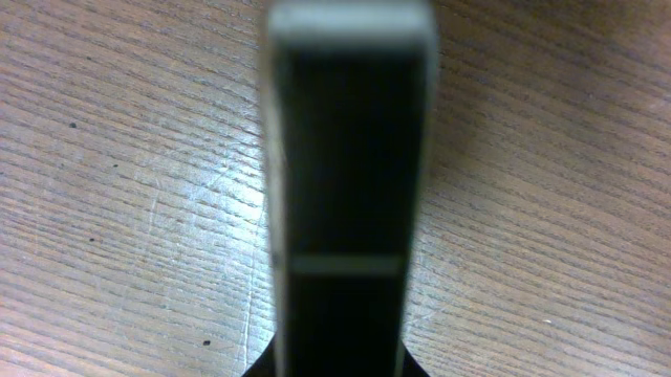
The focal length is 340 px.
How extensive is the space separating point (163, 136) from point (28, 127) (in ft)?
0.132

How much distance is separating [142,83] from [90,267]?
0.229ft

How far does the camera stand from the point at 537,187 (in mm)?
98

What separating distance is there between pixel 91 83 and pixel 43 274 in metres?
0.075

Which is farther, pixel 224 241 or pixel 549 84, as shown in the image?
pixel 224 241

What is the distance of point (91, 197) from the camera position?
107 mm

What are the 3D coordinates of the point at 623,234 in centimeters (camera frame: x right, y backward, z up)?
(8.7, -10.2, -1.4)

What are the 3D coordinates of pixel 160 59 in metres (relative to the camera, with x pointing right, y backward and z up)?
(-0.047, -0.089, 0.034)

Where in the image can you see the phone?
(348, 147)

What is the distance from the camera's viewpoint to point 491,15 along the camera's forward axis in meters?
0.082

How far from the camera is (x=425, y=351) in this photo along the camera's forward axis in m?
0.125

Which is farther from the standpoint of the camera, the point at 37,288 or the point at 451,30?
the point at 37,288

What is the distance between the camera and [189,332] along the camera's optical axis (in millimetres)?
127

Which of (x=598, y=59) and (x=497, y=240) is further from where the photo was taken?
(x=497, y=240)

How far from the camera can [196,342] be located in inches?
5.07

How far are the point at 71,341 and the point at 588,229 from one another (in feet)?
0.620

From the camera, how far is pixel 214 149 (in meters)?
0.099

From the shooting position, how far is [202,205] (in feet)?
0.347
